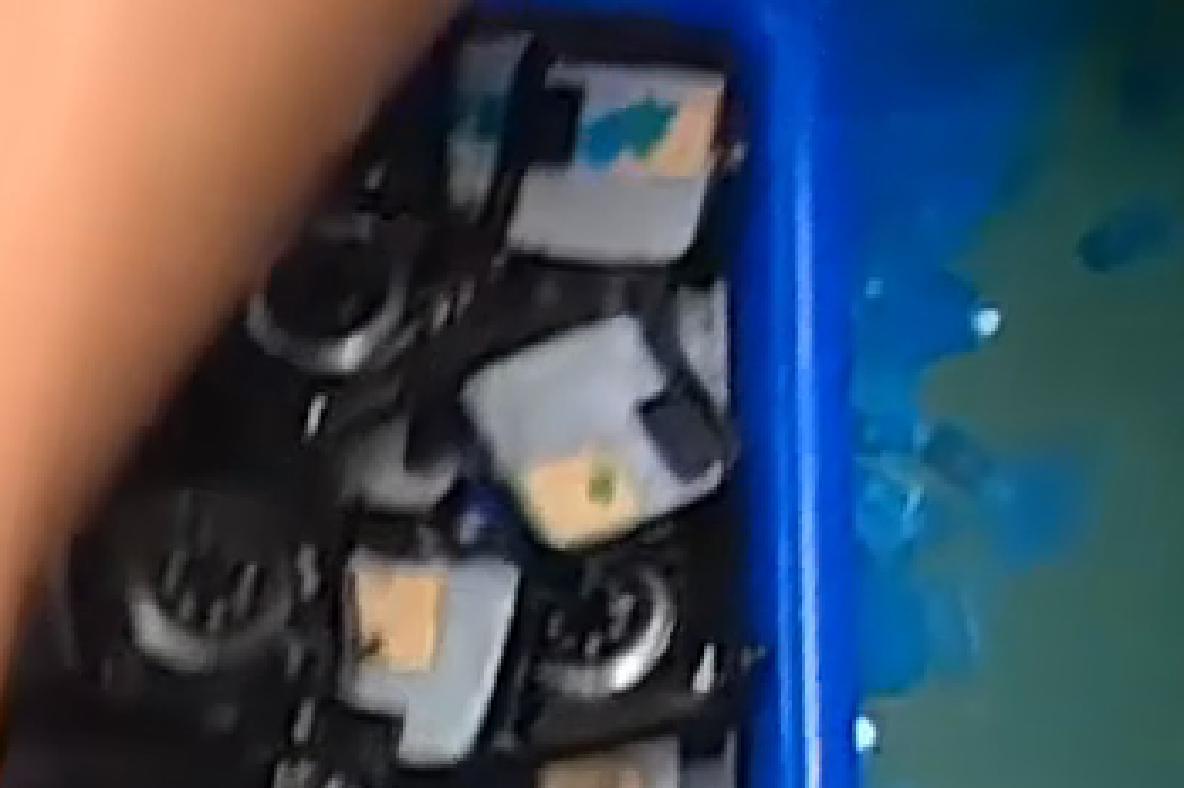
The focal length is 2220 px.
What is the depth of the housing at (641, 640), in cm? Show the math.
Endpoints: (509, 637), (744, 637)
Actual size ≈ 3.6 cm
Size in the image = 744 − 509 = 235 px
Depth = focal length × actual size / size in the image = 2220 × 3.6 / 235 = 34.0 cm
